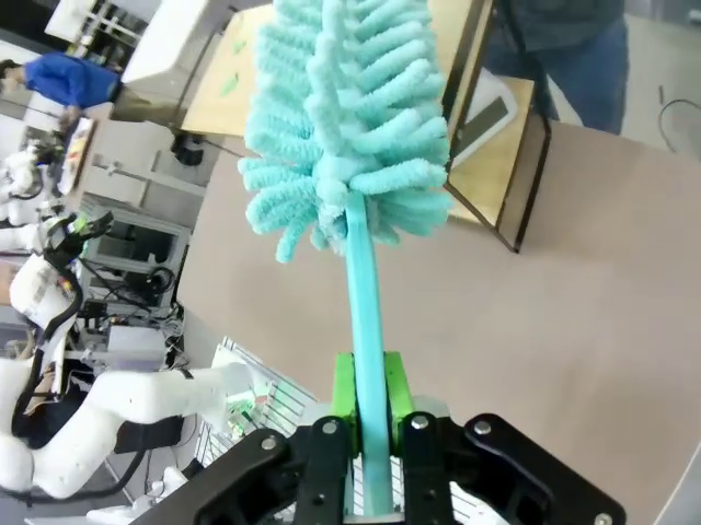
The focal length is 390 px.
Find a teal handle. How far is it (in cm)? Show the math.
Location: (364, 292)
Opposite edges: (354, 355), (383, 352)
Apparent size = √((383 - 354)² + (355 - 352)²) = 29 px
Physical size ≈ 1.0 cm
Distance = focal length × physical size / apparent size = 390 × 1.0 / 29 = 13.4 cm
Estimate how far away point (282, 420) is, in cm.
94.1
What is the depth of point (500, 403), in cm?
54.8
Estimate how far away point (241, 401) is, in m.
0.952
